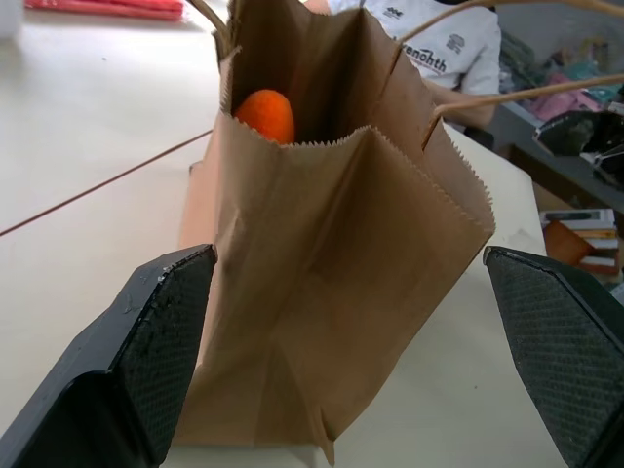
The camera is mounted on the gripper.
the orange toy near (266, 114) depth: 17.1cm
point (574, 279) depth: 7.2cm
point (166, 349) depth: 6.8cm
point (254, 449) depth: 17.1cm
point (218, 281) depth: 10.1cm
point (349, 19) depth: 19.7cm
